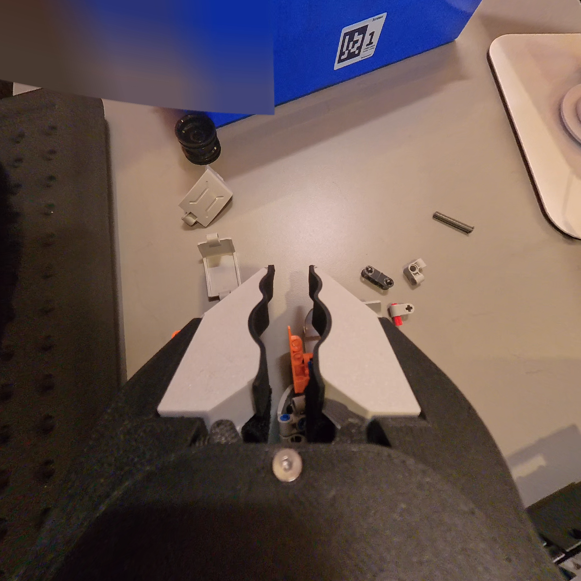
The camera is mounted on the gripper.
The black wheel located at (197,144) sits 19 cm from the camera.
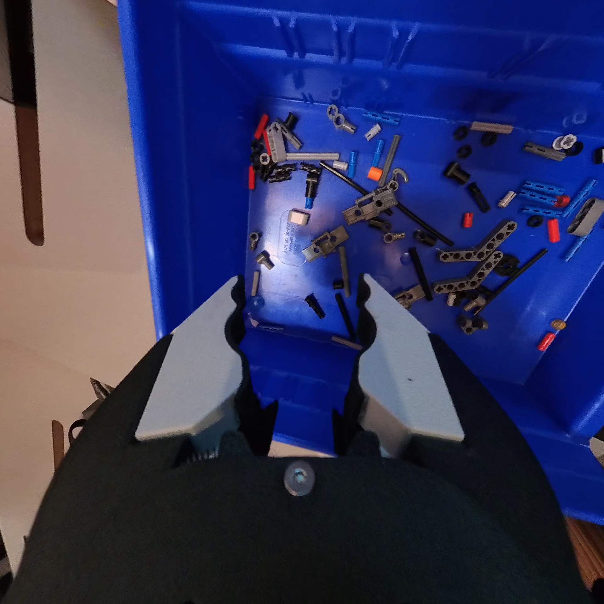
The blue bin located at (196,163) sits 13 cm from the camera.
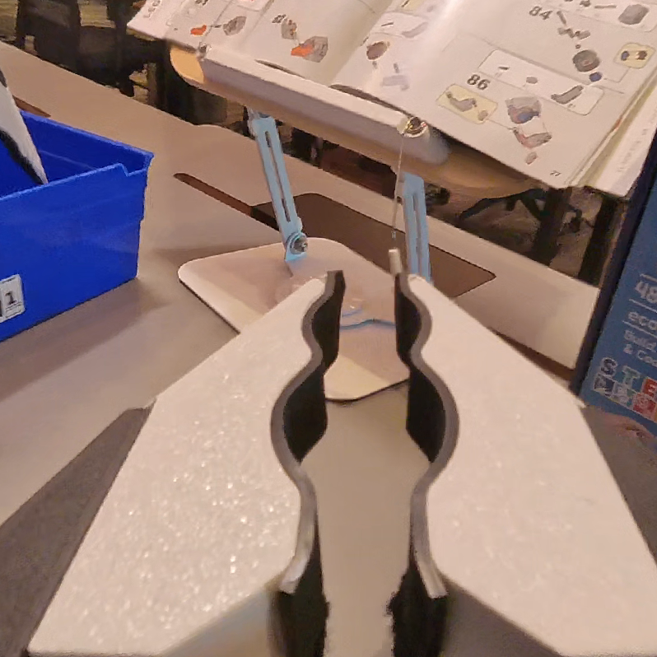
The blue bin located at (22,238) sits 43 cm from the camera.
